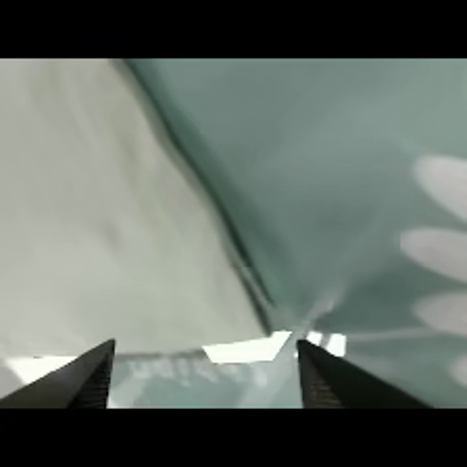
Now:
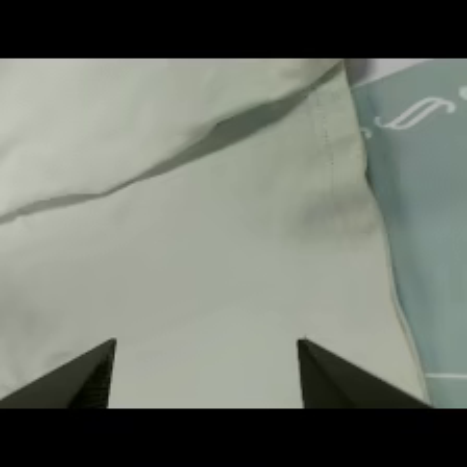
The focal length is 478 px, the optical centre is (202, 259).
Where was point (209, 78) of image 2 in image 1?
out of view
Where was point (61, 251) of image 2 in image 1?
out of view
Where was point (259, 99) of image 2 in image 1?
out of view
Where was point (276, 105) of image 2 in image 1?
out of view
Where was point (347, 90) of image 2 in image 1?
out of view
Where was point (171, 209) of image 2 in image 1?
out of view
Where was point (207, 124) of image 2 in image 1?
out of view
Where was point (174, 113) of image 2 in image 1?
out of view
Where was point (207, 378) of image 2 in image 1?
hidden
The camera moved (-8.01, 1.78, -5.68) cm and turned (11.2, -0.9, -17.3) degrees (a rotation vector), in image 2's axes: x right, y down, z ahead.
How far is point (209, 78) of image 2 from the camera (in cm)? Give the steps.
Same point in image 1: out of view, so can't triangulate
Depth ~ 26.5 cm
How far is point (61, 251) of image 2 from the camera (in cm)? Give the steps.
Same point in image 1: out of view, so can't triangulate
Depth ~ 38.6 cm
